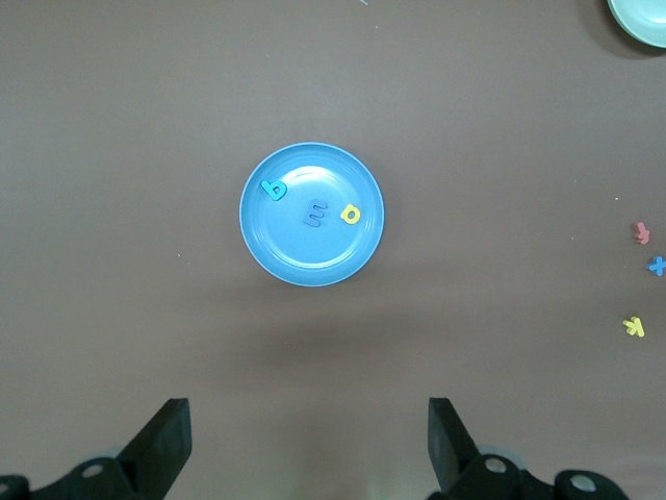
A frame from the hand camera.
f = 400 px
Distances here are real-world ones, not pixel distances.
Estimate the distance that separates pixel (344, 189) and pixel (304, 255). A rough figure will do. 11 cm
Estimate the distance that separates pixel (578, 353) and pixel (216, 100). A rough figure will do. 66 cm
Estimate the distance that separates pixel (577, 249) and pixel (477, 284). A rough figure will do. 16 cm
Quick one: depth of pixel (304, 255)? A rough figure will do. 58 cm
